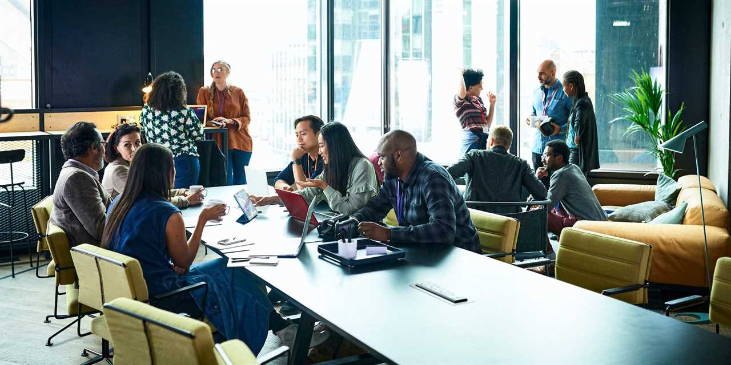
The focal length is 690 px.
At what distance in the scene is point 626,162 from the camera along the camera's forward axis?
316 inches

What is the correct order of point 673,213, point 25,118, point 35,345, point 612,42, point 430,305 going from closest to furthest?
point 430,305 → point 35,345 → point 673,213 → point 25,118 → point 612,42

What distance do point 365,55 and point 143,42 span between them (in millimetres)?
2856

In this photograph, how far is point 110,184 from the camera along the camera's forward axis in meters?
4.54

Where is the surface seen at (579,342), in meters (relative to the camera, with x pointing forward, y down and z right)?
(2.02, 0.47, 0.63)

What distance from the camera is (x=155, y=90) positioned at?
6176mm

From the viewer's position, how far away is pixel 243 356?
1983 millimetres

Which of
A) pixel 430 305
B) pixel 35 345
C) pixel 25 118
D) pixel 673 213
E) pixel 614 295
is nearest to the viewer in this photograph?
pixel 430 305

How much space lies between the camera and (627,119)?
315 inches

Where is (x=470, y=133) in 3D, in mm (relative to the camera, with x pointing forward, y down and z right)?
(7508, -534, 1134)

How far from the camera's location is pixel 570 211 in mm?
5488

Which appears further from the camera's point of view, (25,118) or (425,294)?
(25,118)

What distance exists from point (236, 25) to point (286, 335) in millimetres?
5438

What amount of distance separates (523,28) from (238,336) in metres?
6.39

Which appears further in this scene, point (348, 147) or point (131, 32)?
point (131, 32)

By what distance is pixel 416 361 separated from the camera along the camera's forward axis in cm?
189

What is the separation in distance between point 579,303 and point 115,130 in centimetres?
327

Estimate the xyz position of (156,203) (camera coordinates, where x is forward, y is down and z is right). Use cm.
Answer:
(315, 10, -95)

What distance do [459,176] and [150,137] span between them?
9.23ft

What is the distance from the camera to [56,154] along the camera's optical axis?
21.6 ft

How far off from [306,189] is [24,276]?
277 cm

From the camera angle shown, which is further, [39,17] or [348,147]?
[39,17]

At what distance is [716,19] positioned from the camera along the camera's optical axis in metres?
6.77
